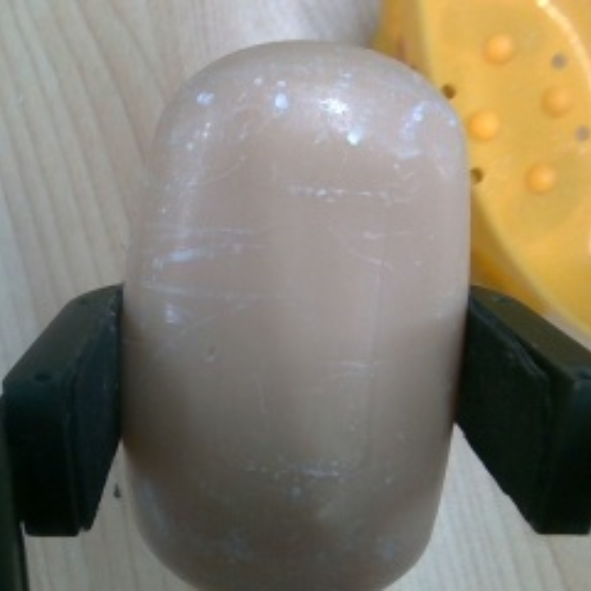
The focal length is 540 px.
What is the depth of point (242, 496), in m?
0.078
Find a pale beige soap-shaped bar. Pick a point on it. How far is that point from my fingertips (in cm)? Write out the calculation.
Where the fingertips would meet: pixel (287, 326), depth ≈ 11.2 cm
Pale beige soap-shaped bar: pixel (294, 301), depth ≈ 7.5 cm
Ahead = object depth − fingertip depth = 7.5 − 11.2 = -3.7 cm
Right of the fingertips ≈ -0.2 cm
Down from the fingertips ≈ -0.6 cm
Total distance = √(ahead² + right² + down²) = √((-3.7)² + (-0.2)² + (-0.6)²) = 3.8 cm
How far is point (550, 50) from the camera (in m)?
0.160
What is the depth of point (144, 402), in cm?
8.2
